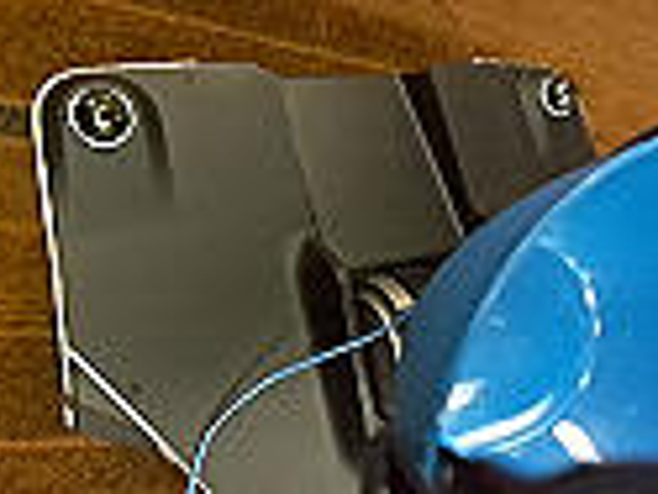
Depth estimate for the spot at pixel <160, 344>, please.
Looks like 39.2 cm.
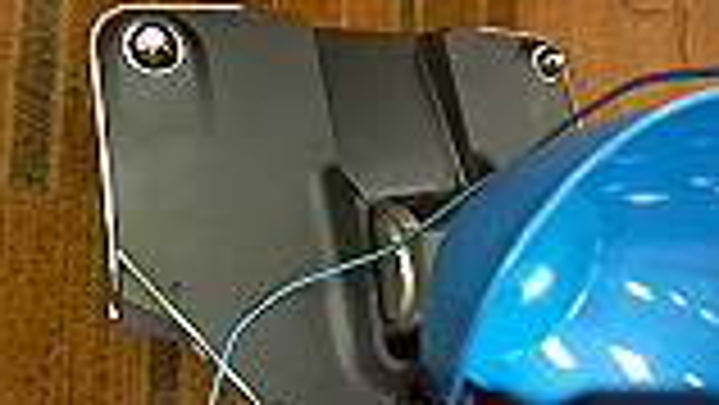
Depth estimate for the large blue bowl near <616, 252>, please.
Looks like 17.9 cm.
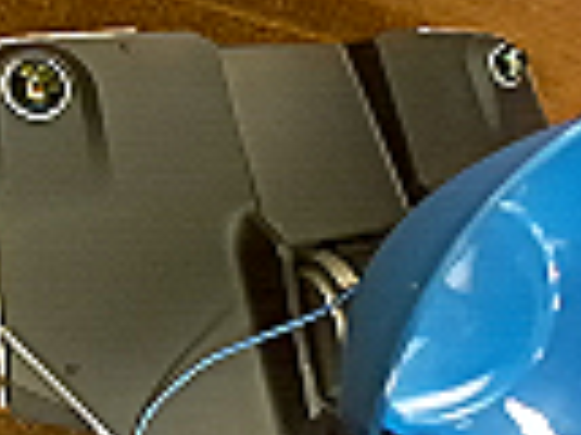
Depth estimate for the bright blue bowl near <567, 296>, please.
Looks like 19.2 cm.
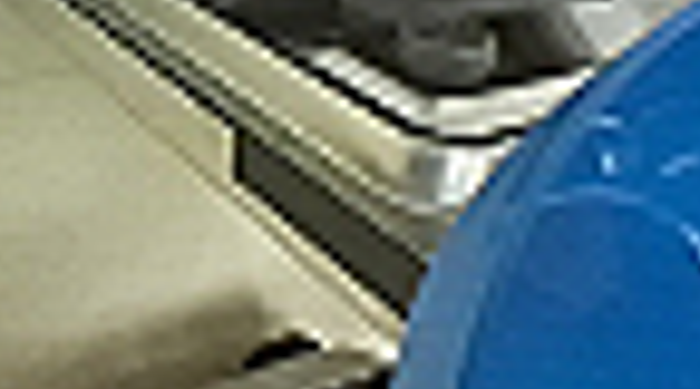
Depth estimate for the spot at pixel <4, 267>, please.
Looks like 93.8 cm.
